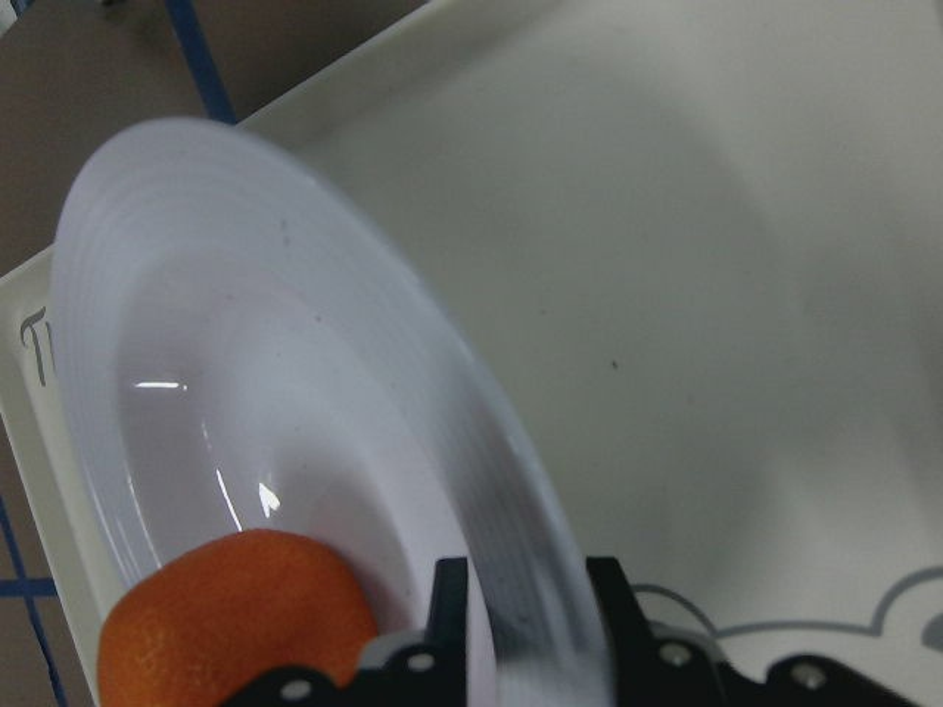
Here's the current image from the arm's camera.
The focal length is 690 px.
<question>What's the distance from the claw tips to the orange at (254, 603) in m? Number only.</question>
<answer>0.074</answer>
